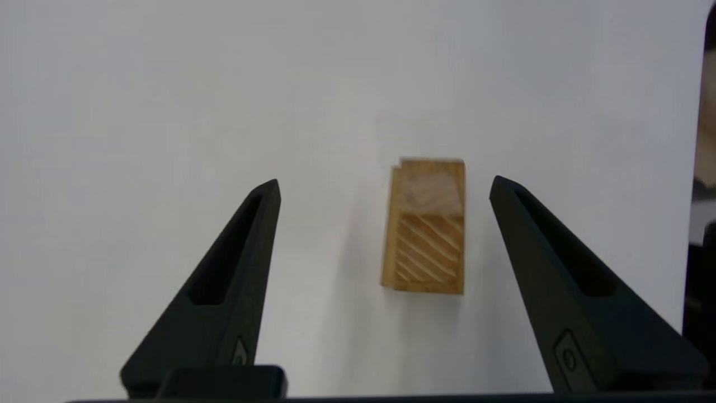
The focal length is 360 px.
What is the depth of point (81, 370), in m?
0.199
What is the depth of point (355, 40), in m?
0.227
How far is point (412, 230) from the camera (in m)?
0.162
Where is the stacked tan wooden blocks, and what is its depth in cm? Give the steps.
Location: (428, 225)
Edge pixels: (422, 292), (429, 159)
Size in pixels = sqrt((429 - 422)**2 + (292 - 159)**2) = 133 px
Real size ~ 6.0 cm
Depth = focal length * real size / size in pixels = 360 * 6.0 / 133 = 16.2 cm
